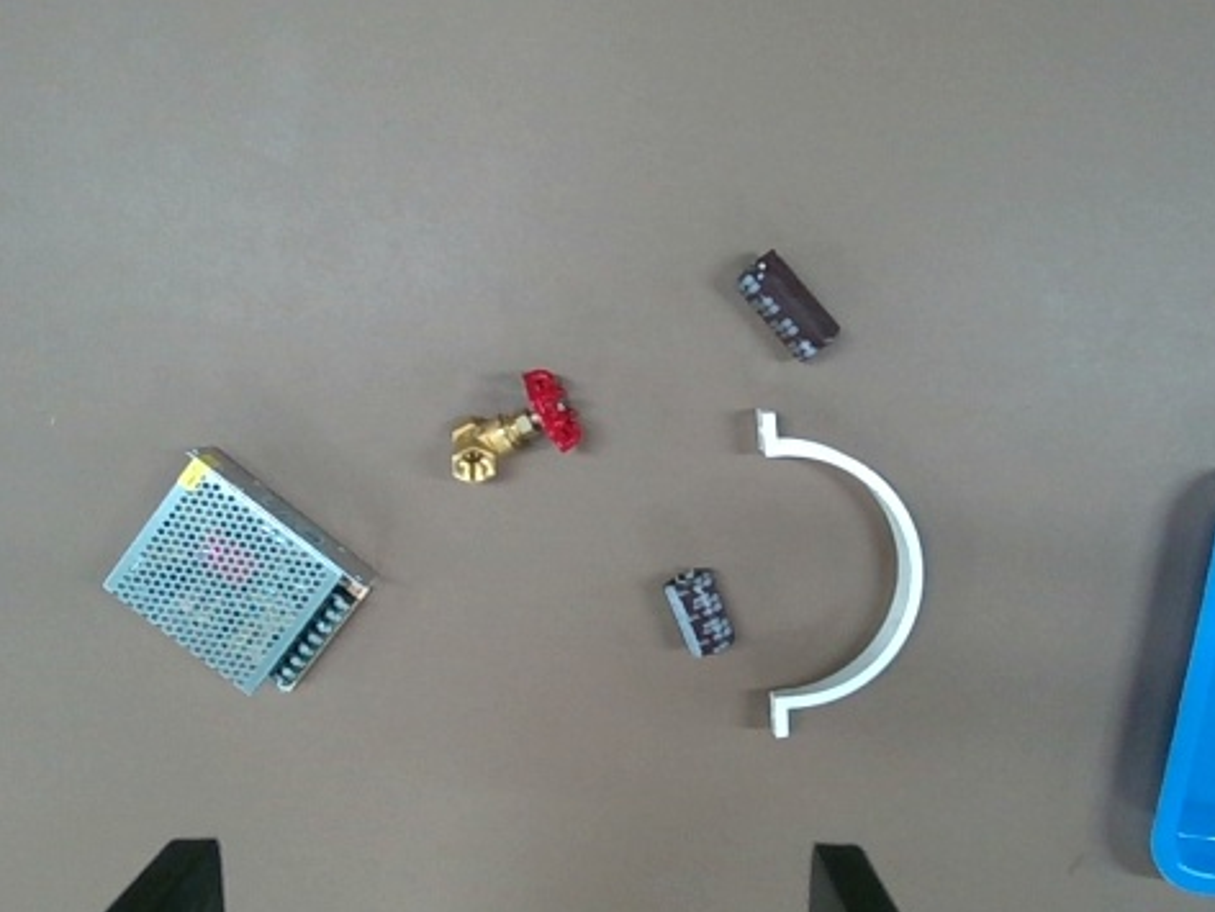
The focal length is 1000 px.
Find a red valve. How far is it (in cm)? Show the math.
Pixel: (545, 394)
Edges: (532, 370), (571, 448)
Apparent size = √((571 − 532)² + (448 − 370)²) = 87 px
True size ≈ 4.9 cm
Distance from the camera = focal length × true size / apparent size = 1000 × 4.9 / 87 = 56.3 cm
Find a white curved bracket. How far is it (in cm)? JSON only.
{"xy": [854, 676], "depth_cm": 60.1}
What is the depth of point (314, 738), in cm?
63.6
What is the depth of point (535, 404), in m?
0.554
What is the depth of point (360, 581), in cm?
59.9
